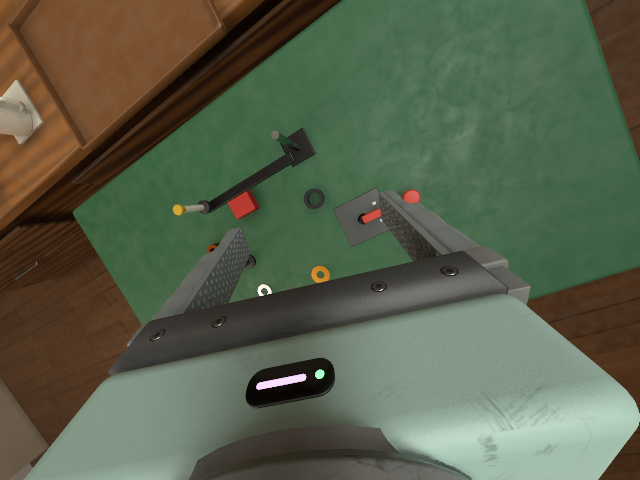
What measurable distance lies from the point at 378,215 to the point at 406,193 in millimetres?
76

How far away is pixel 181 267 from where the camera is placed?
0.729 metres

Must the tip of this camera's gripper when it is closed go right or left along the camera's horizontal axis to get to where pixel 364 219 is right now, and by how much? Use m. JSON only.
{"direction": "right", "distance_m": 0.111}

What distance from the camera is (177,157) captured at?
65.0 cm

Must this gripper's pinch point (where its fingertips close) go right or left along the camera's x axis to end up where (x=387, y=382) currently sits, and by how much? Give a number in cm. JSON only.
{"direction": "right", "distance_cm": 1.9}

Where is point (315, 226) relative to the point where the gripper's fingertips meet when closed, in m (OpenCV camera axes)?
(-0.005, -0.023, 0.425)

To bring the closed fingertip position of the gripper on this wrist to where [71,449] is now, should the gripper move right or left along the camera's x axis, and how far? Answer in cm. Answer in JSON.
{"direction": "left", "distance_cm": 4.4}

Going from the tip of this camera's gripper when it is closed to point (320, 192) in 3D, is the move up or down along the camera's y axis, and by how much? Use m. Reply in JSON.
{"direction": "up", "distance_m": 0.106}

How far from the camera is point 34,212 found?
41.09 inches

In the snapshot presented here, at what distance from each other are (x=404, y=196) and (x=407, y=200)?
0.011 meters

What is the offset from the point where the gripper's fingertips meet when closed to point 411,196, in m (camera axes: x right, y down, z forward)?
(0.204, -0.081, 0.310)

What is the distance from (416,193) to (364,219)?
0.124 metres

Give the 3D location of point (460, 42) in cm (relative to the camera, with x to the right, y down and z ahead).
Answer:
(28.4, -40.0, 46.5)

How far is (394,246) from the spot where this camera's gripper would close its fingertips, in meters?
0.440

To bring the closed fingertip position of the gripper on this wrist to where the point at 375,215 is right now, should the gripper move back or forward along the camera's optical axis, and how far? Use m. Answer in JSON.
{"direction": "forward", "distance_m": 0.346}

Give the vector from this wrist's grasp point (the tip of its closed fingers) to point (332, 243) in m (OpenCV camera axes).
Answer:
(0.040, 0.022, 0.425)

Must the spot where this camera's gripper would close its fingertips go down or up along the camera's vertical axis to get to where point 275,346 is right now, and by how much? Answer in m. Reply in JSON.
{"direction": "down", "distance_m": 0.040}

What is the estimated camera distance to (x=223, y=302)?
133mm

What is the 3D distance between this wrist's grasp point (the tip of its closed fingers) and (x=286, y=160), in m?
0.296

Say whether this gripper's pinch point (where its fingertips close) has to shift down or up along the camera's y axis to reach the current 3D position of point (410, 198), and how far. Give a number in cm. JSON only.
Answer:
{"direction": "up", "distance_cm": 7.7}
